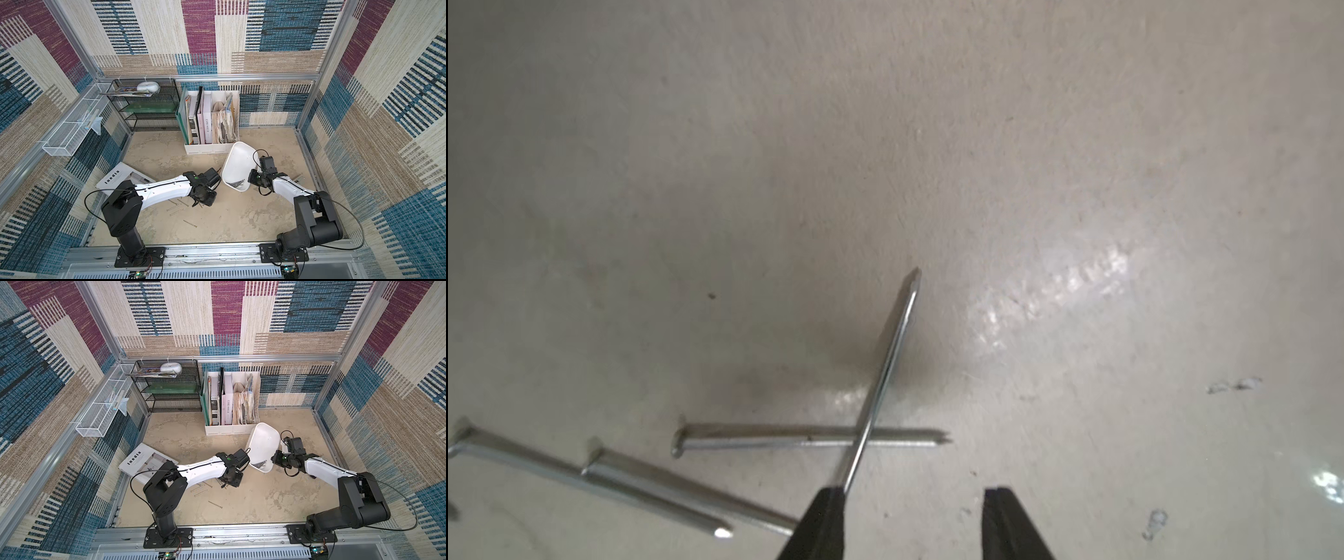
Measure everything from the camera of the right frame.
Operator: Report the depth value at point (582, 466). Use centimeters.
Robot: About 12.6 cm from the camera.
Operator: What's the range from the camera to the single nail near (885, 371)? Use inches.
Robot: It's roughly 4.7 in from the lens.
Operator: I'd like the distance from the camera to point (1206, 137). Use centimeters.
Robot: 10.3 cm from the camera.
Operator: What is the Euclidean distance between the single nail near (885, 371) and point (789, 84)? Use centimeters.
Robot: 7.1 cm
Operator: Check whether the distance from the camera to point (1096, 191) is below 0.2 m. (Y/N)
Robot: Y
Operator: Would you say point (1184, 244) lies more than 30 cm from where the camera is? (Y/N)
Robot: N
